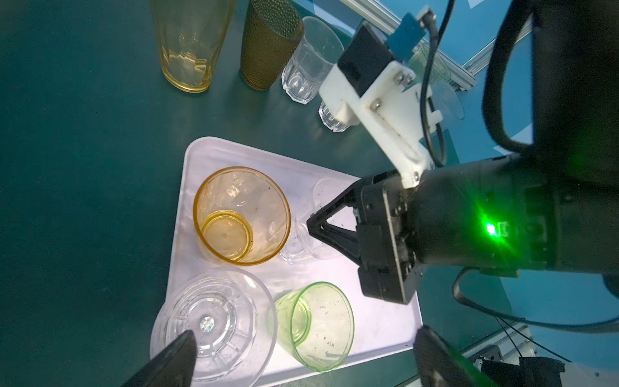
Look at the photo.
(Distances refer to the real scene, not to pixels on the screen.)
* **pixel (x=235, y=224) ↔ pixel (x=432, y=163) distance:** 21.1 cm
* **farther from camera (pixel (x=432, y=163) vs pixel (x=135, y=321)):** Pixel (x=135, y=321)
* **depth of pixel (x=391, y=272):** 12.3 cm
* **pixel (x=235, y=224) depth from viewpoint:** 26.1 cm
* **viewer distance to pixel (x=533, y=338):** 57.2 cm
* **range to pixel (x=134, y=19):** 27.8 cm
